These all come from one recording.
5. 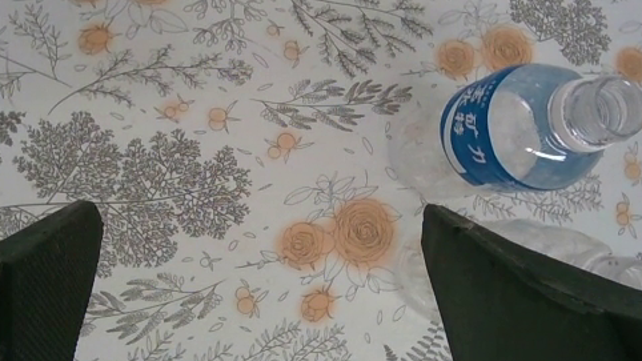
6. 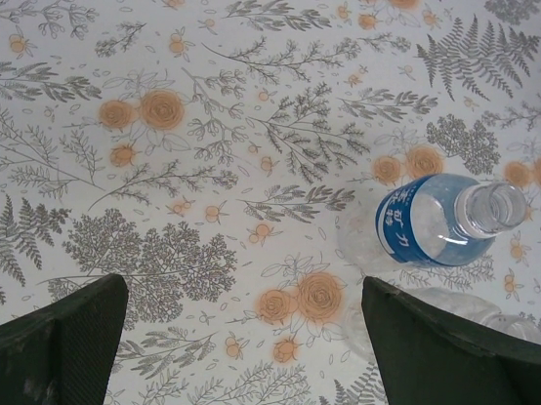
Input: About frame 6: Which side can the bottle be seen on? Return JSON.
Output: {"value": "right"}
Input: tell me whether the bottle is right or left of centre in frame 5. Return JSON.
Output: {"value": "right"}
